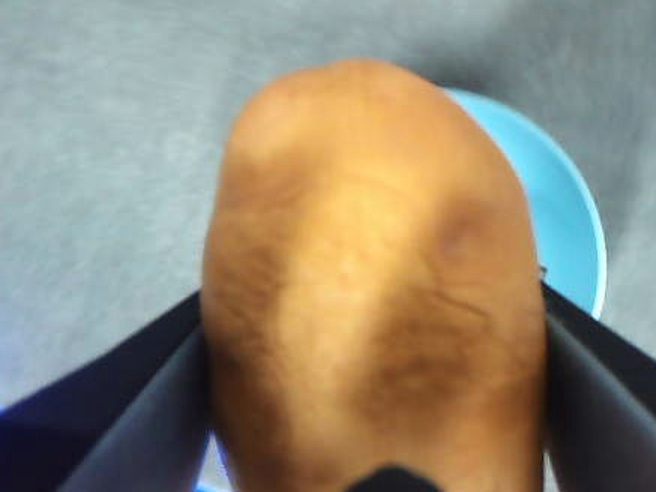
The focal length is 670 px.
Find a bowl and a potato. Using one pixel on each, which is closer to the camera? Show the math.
Bowl: at (569, 212), depth ≈ 23.8 cm
Potato: at (373, 299), depth ≈ 8.7 cm
Comparison: 8.7 < 23.8
Closer to the camera: potato
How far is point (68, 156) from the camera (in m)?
0.28
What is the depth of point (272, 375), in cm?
8.9
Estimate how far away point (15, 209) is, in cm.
28.5
